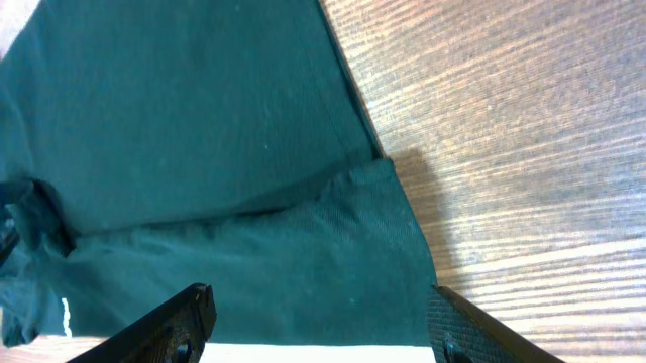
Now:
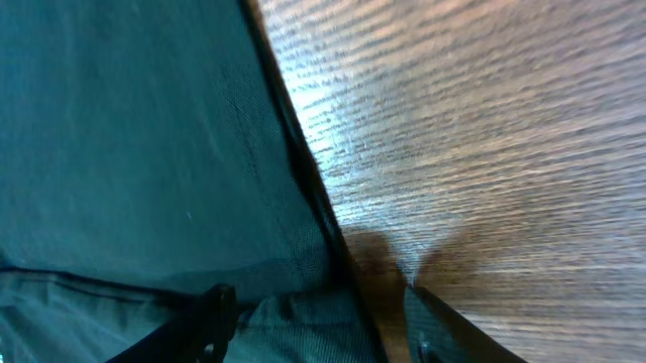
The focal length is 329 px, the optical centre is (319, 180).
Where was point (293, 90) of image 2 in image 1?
[347, 48]
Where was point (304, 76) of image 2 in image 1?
[356, 38]
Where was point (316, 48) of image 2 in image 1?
[364, 21]
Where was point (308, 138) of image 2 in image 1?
[358, 77]
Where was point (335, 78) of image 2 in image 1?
[376, 37]
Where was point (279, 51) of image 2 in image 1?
[340, 25]
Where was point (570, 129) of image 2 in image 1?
[507, 48]
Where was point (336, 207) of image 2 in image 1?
[376, 119]
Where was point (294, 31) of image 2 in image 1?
[350, 12]
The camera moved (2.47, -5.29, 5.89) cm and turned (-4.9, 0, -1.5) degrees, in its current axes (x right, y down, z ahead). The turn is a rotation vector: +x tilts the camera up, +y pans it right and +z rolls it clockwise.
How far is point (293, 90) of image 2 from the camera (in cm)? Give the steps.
Same point in image 1: (347, 48)
Lens distortion: small
Without the rotation = (347, 48) rotated by (4.9, 0, 1.5) degrees = (352, 15)
Disparity in y = 15 - 90 = -75 px
Pixels from centre = 15 - 180 = -165 px
Depth = (focal length * move down - pixels from centre * move ahead) / disparity = (329 * (-5.29) - (-165) * 5.89) / (-75) = (-1740.41 - (-971.85)) / (-75) = -768.56 / (-75) = 10.2 cm
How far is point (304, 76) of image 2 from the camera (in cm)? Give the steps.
Same point in image 1: (356, 38)
Lens distortion: small
Without the rotation = (356, 38) rotated by (4.9, 0, 1.5) degrees = (362, 4)
Disparity in y = 4 - 76 = -72 px
Pixels from centre = 4 - 180 = -176 px
Depth = (focal length * move down - pixels from centre * move ahead) / disparity = (329 * (-5.29) - (-176) * 5.89) / (-72) = (-1740.41 - (-1036.64)) / (-72) = -703.77 / (-72) = 9.8 cm
